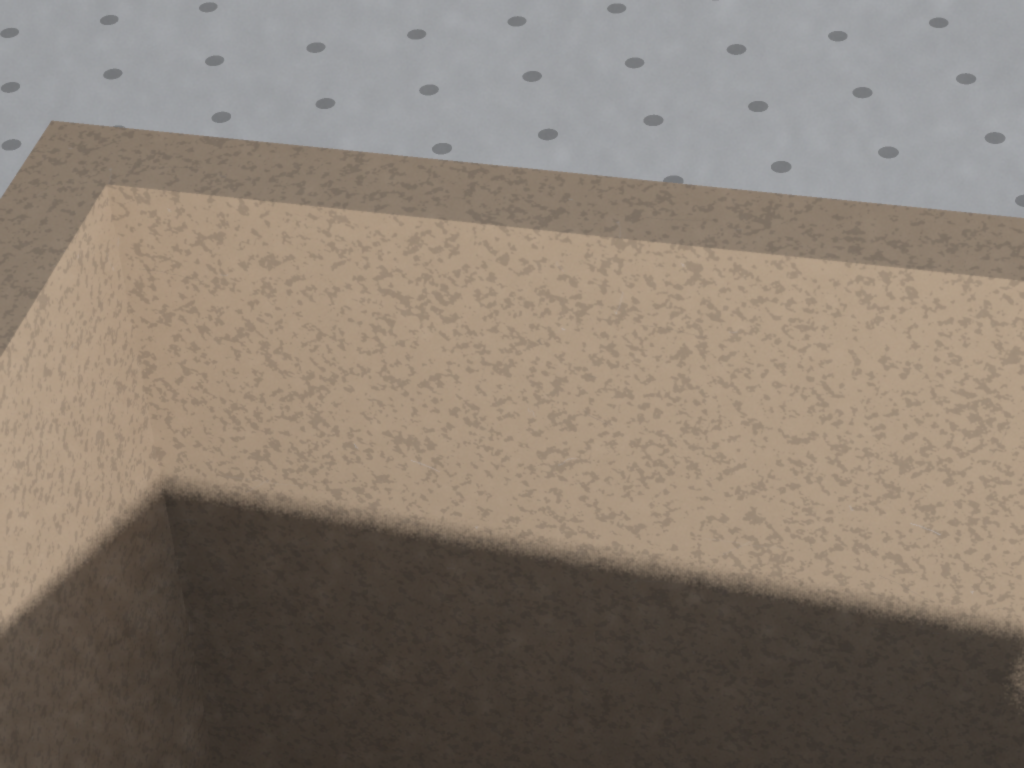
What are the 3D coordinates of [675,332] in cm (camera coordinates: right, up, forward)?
(1.7, 0.6, 30.5)

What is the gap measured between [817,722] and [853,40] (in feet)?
1.048

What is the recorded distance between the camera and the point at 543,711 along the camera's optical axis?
349mm

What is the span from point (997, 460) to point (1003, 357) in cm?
1.4

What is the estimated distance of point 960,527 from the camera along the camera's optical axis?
31.3 cm

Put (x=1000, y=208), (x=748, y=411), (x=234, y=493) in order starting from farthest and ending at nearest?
1. (x=1000, y=208)
2. (x=234, y=493)
3. (x=748, y=411)

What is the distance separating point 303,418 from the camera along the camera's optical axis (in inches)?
12.88

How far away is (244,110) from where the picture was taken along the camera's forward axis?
0.626 m

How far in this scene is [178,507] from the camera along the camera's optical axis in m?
0.342

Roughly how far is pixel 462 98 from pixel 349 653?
0.951 ft

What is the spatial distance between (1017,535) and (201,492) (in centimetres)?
9.6

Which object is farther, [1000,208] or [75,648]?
[1000,208]

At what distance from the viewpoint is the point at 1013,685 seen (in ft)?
1.069

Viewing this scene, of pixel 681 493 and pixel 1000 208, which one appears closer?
pixel 681 493

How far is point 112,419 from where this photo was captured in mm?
322

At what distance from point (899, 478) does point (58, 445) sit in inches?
3.59

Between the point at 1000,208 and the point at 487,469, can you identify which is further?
the point at 1000,208

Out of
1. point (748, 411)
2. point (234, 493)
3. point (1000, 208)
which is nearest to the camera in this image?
point (748, 411)

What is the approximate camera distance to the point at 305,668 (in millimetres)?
355

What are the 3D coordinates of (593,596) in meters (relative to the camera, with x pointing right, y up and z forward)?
(0.010, -0.025, 0.334)

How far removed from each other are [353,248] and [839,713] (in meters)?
0.082

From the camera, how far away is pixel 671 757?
34.8cm

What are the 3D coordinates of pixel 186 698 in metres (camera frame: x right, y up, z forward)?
(-0.041, -0.039, 0.358)
